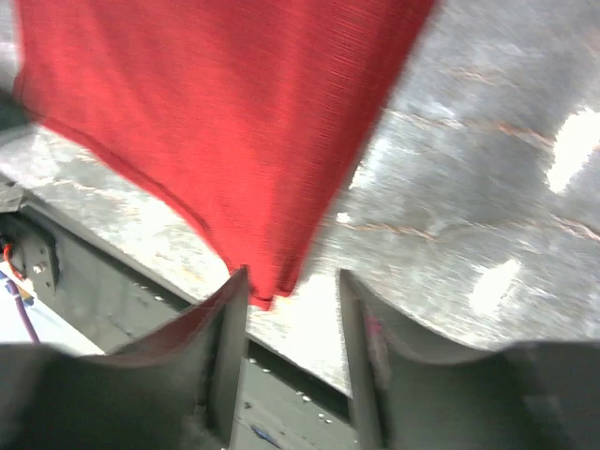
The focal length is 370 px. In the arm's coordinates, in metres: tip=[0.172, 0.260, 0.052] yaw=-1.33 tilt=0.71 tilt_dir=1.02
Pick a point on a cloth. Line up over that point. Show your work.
Cloth: at (236, 108)
Where the gripper would land: (337, 240)
Error right in the image: about -0.054 m
Error up in the image: about 0.062 m
Image right, in the arm's axes = (cos(yaw), sin(yaw)) = (cos(-1.33), sin(-1.33)) = (0.238, -0.971)
Image up, in the arm's axes = (-sin(yaw), cos(yaw)) = (0.971, 0.238)
Move = error right * image right + error up * image up = -0.054 * (0.238, -0.971) + 0.062 * (0.971, 0.238) = (0.047, 0.067) m
New position = tip + move = (0.172, 0.260) + (0.047, 0.067) = (0.219, 0.327) m
Length of the move = sqrt(0.047^2 + 0.067^2) = 0.082 m
Lined up before moving (within 0.02 m)? 0.082 >= 0.02, so no
